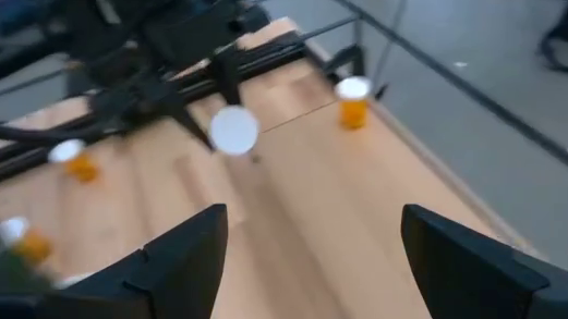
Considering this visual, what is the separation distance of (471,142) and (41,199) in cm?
161.6

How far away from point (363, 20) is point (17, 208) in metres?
2.275

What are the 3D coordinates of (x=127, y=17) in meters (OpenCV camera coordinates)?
(-0.124, -0.112, 0.276)

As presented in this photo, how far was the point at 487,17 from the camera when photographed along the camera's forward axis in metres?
2.181

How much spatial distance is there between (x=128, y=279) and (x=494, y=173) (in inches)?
66.34

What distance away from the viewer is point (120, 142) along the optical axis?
0.665m

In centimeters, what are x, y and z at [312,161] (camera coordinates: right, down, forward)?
(4.1, 0.3, 50.9)

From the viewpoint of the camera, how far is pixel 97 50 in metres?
0.282

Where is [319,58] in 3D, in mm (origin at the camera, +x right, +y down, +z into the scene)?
(73, -206, 718)

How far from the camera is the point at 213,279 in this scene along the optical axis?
0.091 meters

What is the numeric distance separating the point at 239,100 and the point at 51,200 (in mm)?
446

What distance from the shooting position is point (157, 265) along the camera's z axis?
0.067 meters

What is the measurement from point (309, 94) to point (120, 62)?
16.95 inches

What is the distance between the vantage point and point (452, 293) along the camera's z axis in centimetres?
8.0

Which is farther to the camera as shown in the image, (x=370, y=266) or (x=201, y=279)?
(x=370, y=266)

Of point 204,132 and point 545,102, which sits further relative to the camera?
point 545,102

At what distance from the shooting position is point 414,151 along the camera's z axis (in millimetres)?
496

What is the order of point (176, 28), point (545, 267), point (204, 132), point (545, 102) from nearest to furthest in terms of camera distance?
1. point (545, 267)
2. point (176, 28)
3. point (204, 132)
4. point (545, 102)

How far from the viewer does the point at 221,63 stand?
1.070ft

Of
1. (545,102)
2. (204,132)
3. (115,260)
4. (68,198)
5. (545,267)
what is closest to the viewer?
(545,267)

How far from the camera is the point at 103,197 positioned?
0.584 m

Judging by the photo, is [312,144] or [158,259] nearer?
[158,259]

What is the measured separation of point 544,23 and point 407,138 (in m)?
2.187
